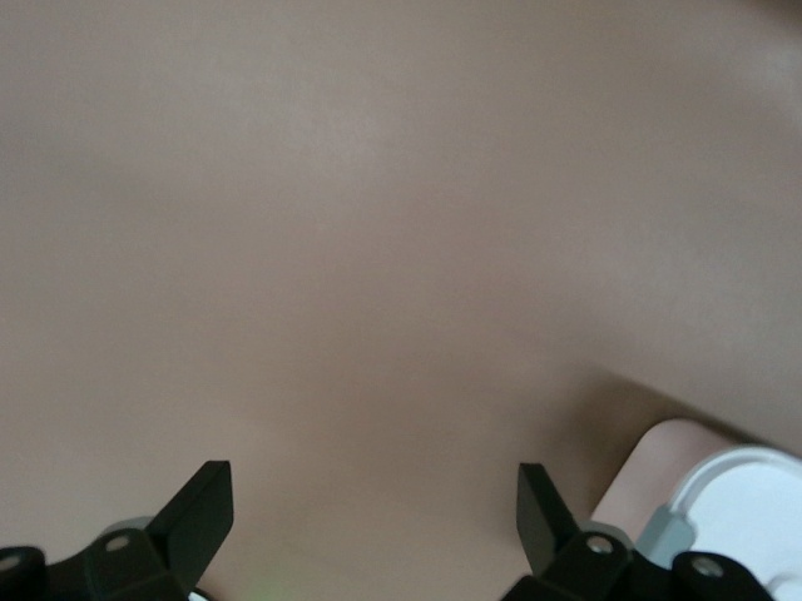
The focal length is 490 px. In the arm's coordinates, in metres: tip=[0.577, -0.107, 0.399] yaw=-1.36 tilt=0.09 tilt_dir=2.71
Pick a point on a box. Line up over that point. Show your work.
Box: at (739, 500)
Where the gripper would land: (416, 301)
Error right in the picture ≈ 0.288 m
Error up in the picture ≈ -0.156 m
Picture right, in the arm's axes = (cos(yaw), sin(yaw)) = (cos(-1.36), sin(-1.36)) = (0.209, -0.978)
Picture up, in the arm's axes = (-sin(yaw), cos(yaw)) = (0.978, 0.209)
Move = error right × picture right + error up × picture up = 0.288 × (0.209, -0.978) + (-0.156) × (0.978, 0.209) = (-0.092, -0.314) m
Target = tip + move = (0.577, -0.107) + (-0.092, -0.314) = (0.485, -0.421) m
Length of the move = √((-0.092)² + (-0.314)²) = 0.327 m
Lined up before the move (within 0.02 m)? 0.327 ≥ 0.02, so no
